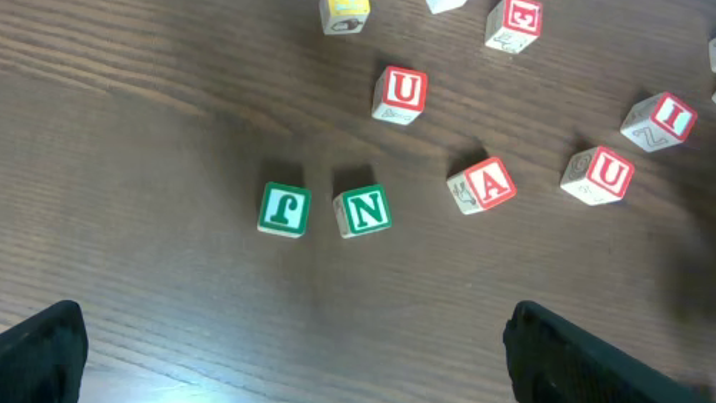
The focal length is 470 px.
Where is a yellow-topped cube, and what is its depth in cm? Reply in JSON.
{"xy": [343, 5], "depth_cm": 34.6}
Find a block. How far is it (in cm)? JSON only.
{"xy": [658, 123], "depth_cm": 34.5}
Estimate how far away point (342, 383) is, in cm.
31.2
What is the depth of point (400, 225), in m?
0.341
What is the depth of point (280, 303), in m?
0.320
